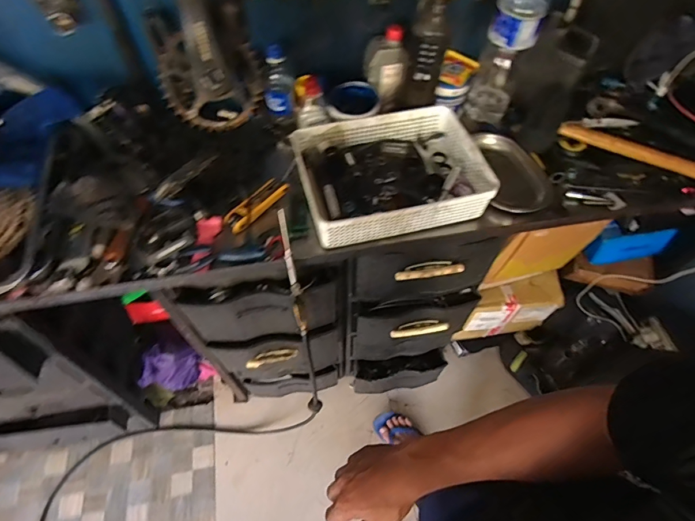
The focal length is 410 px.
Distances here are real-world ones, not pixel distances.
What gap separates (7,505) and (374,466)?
140.3 cm

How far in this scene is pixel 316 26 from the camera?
85.3 centimetres

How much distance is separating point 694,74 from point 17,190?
4.187ft

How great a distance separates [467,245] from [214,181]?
0.515 m

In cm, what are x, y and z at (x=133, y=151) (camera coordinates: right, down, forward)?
(-40.9, -20.8, 77.9)

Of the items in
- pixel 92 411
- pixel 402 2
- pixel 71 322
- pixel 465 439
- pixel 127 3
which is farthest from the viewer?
pixel 92 411

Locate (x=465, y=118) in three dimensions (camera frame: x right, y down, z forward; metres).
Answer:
(0.274, -0.329, 0.941)

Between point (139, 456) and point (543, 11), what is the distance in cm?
159.4

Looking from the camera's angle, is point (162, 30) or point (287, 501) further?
point (287, 501)

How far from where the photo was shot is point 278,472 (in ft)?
4.233

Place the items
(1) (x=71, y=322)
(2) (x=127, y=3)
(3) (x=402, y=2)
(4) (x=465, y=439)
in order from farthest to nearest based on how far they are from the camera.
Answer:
(1) (x=71, y=322) → (3) (x=402, y=2) → (2) (x=127, y=3) → (4) (x=465, y=439)

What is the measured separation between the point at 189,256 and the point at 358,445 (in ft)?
3.021

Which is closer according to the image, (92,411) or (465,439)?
(465,439)

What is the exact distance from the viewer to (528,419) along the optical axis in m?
0.409

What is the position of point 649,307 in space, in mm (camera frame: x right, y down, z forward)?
(924, 144, 1243)

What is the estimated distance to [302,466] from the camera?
1.284 meters

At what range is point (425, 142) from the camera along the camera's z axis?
2.913ft

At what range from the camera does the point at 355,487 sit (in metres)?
0.472

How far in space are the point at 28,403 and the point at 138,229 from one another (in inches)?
28.12

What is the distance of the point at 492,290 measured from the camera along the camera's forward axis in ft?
3.743

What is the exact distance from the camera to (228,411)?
54.12 inches

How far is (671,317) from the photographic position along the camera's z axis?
3.982ft
